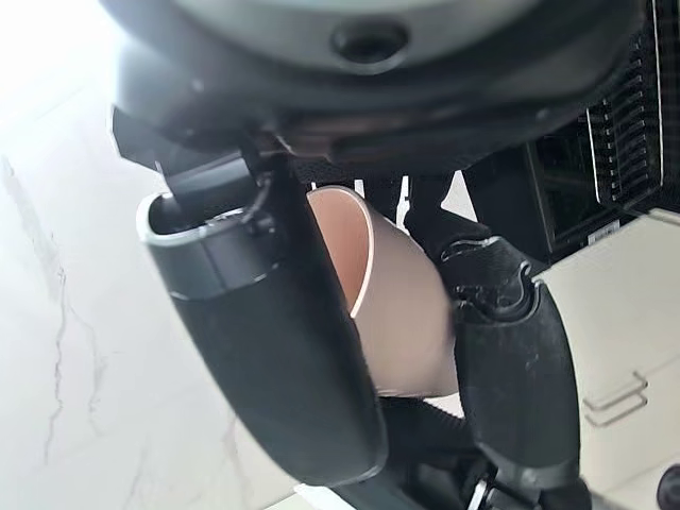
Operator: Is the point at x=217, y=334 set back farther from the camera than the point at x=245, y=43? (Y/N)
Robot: Y.
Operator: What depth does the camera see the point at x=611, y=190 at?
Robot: 465 millimetres.
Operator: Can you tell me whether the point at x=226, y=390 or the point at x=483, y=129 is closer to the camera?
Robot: The point at x=483, y=129.
